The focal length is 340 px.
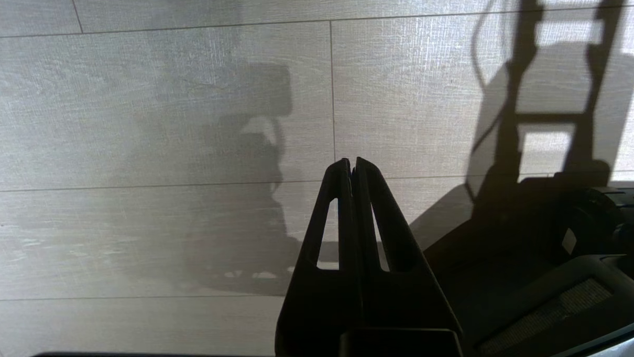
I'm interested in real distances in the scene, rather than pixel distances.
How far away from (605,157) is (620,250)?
0.147m

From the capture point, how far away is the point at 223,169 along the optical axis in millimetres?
464

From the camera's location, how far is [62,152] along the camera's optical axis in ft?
1.529

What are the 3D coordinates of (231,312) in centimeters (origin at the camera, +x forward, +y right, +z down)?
(57.0, -14.3, 22.5)

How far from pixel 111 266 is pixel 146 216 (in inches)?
4.79

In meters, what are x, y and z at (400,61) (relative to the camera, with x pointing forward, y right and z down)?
(0.401, 0.098, -0.137)

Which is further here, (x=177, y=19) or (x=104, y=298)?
(x=104, y=298)

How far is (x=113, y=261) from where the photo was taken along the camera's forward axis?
538 millimetres

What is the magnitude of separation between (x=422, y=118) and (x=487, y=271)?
0.232 metres

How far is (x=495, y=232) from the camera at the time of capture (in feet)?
1.593

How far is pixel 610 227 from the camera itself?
362 mm

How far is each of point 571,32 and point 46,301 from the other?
85.7cm

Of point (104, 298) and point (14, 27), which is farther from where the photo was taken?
point (104, 298)

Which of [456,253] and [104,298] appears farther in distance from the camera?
[104,298]

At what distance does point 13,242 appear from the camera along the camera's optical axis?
533mm

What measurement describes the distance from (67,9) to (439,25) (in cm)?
42.3

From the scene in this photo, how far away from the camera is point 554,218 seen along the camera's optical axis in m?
0.461

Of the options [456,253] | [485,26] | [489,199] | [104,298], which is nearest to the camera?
[485,26]

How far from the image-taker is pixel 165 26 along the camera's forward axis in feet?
1.300

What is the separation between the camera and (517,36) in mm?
384

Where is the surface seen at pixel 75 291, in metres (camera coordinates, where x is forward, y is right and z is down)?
(0.567, -0.402, 0.188)

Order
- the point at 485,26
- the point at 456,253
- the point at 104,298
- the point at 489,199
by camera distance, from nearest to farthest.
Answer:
the point at 485,26 < the point at 489,199 < the point at 456,253 < the point at 104,298

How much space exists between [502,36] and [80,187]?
582mm
